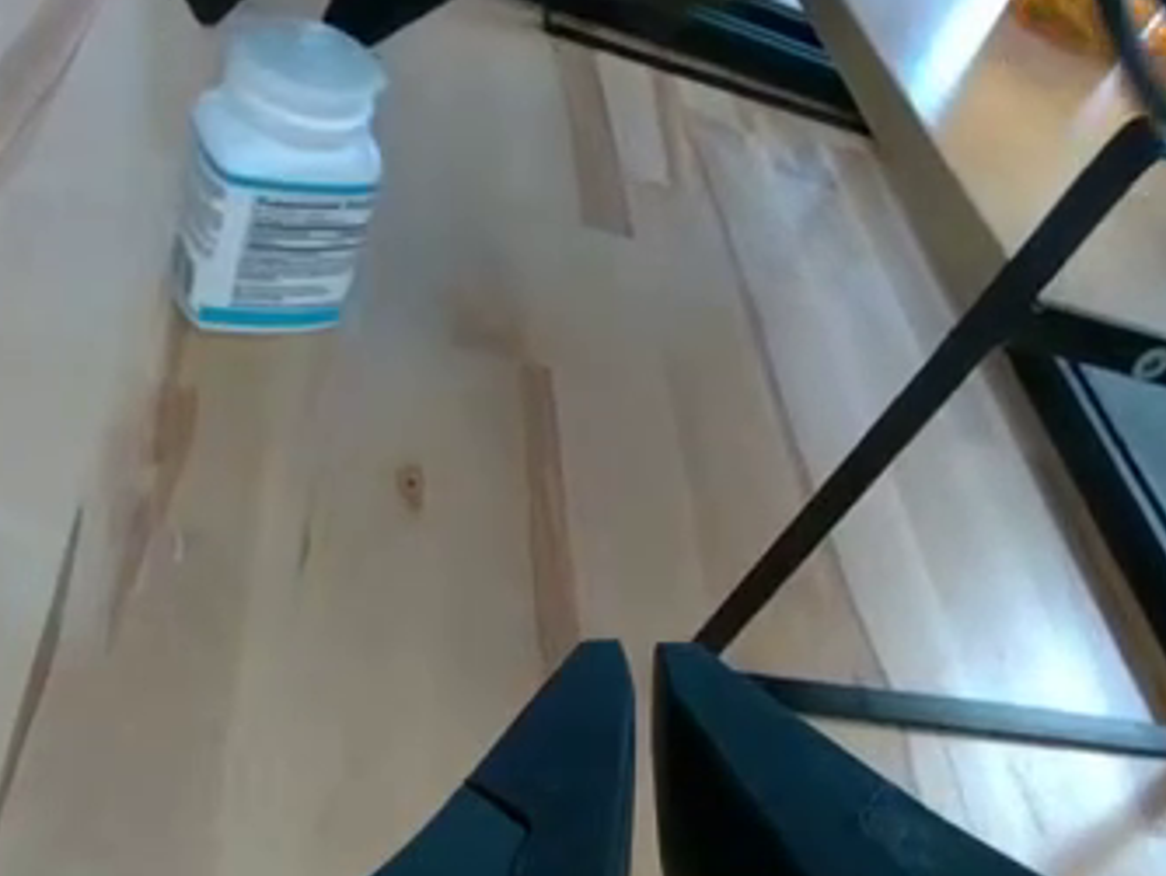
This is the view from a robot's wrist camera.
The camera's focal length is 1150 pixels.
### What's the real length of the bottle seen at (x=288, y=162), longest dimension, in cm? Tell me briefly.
Somewhere around 9 cm.

